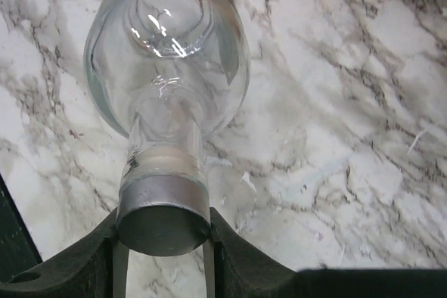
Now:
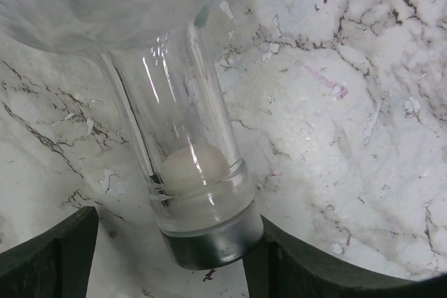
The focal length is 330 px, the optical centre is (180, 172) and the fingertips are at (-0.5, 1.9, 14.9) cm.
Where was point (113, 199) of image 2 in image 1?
[176, 288]
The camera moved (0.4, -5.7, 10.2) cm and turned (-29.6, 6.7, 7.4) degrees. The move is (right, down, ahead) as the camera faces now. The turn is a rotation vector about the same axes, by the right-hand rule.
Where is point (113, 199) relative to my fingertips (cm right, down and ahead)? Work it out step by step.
Match in image 1: (176, 288)
Lens distortion: small
Corrected for the turn = (176, 288) rotated by (29.6, -6.7, -7.4) degrees = (141, 115)
Disparity in y = 115 − 199 = -84 px
Pixels from centre = 115 − 172 = -57 px
Depth = (focal length × move down − pixels from centre × move ahead) / disparity = (330 × (-5.7) − (-57) × 10.2) / (-84) = (-1881 − (-581.4)) / (-84) = -1299.6 / (-84) = 15.5 cm
Right of the camera = (x − centre x) × depth / focal length = (113 − 180) × 15.5 / 330 = -3.1 cm
Down from the camera = (y − centre y) × depth / focal length = (199 − 172) × 15.5 / 330 = 1.3 cm
From the fingertips = (right, down, depth) − fingertips = (-3.1, 1.3, 15.5) − (-0.5, 1.9, 14.9) = (-2.6, -0.6, 0.6) cm
Between the fingers? maybe
